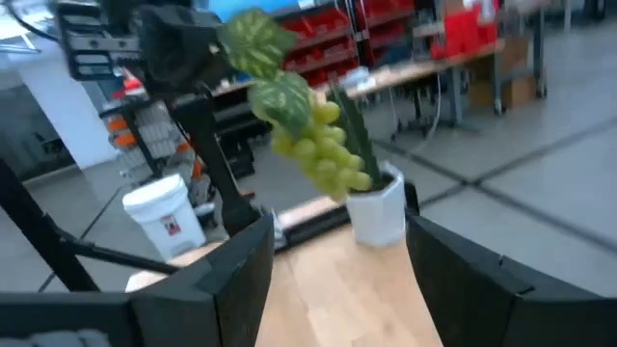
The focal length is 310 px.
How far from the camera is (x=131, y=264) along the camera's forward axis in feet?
2.197

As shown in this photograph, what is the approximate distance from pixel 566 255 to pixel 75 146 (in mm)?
6579

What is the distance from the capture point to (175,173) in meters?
2.592

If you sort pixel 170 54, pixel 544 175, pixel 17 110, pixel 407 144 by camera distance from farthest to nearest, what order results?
1. pixel 17 110
2. pixel 407 144
3. pixel 544 175
4. pixel 170 54

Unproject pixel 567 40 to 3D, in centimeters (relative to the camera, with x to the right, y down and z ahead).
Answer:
(406.3, -213.4, 486.7)

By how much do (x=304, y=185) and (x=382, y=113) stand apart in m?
1.985

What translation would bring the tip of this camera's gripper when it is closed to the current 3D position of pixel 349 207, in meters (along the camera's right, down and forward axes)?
(0.075, 0.052, 0.566)

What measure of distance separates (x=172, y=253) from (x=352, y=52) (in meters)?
3.522

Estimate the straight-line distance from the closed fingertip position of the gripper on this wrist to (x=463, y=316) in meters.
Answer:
0.047

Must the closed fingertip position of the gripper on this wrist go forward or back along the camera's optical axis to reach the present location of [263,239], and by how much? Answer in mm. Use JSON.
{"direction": "back", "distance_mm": 22}

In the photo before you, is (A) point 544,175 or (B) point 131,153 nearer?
(A) point 544,175

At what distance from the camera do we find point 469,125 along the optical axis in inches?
123.77

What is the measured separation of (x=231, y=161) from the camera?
3.765 metres

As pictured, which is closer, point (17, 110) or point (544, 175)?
point (544, 175)

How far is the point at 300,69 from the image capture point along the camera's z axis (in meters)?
4.338

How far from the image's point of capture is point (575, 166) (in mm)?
2134

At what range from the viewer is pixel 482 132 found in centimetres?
298.7

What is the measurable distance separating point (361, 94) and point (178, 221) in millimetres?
1772

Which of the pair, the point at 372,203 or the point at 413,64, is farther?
the point at 413,64

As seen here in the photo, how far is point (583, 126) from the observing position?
2555 mm

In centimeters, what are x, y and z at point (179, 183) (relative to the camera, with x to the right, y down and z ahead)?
(-98.1, 6.3, 234.7)

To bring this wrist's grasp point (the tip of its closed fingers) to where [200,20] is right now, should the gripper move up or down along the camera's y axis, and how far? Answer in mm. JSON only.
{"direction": "up", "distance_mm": 156}

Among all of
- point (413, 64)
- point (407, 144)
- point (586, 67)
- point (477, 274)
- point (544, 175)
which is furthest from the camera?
point (586, 67)

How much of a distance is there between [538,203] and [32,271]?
4.252m

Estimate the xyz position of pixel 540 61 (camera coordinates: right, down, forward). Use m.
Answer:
(2.339, -1.157, 3.128)

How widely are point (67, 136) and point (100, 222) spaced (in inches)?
104.45

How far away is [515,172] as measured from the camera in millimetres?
2261
